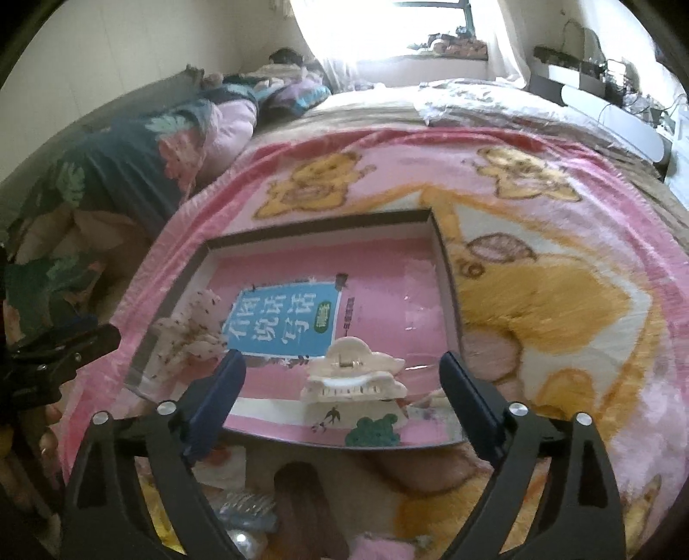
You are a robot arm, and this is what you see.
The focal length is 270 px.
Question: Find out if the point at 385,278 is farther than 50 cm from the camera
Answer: no

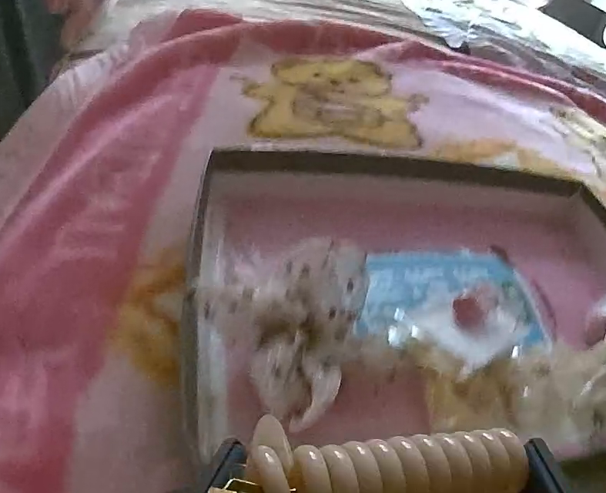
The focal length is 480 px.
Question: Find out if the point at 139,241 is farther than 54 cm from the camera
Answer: no

